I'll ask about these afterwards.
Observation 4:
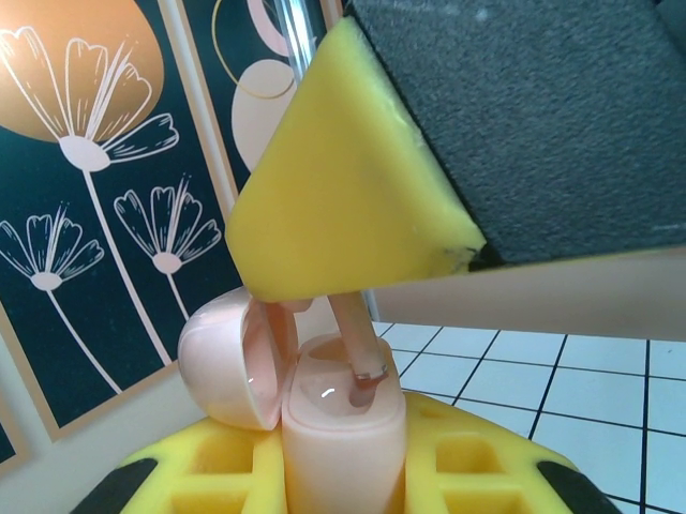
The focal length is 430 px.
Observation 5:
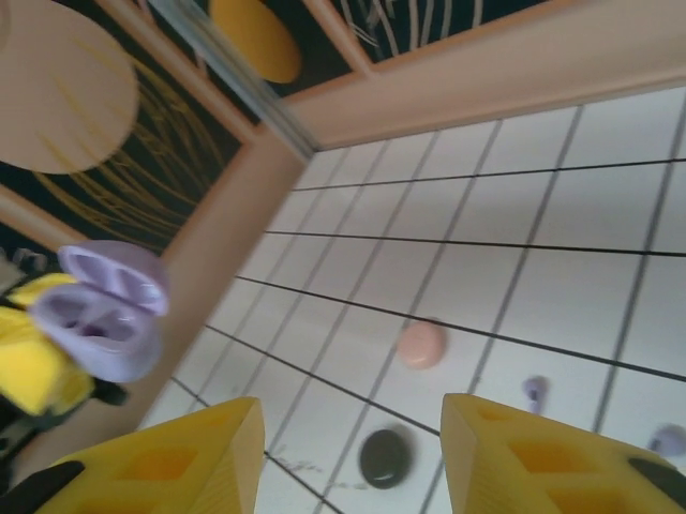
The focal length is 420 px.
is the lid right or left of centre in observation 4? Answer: Left.
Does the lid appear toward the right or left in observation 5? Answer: Left.
